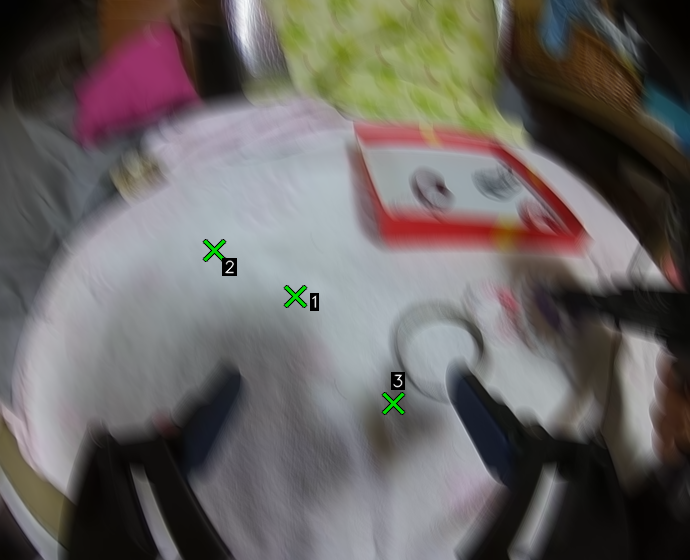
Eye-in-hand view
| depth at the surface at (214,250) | 23.6cm. |
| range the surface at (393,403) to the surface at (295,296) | 10.6cm. |
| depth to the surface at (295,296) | 20.0cm. |
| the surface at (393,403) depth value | 14.8cm. |
